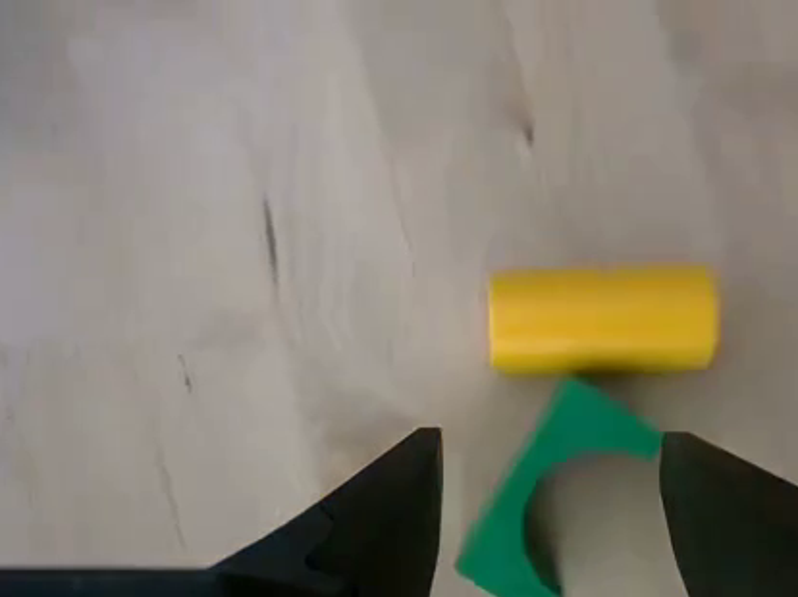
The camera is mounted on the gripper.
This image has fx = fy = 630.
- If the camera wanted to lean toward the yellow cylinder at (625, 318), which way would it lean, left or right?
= right
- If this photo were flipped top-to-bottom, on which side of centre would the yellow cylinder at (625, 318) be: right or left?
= right
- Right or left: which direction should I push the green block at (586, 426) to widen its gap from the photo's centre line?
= right
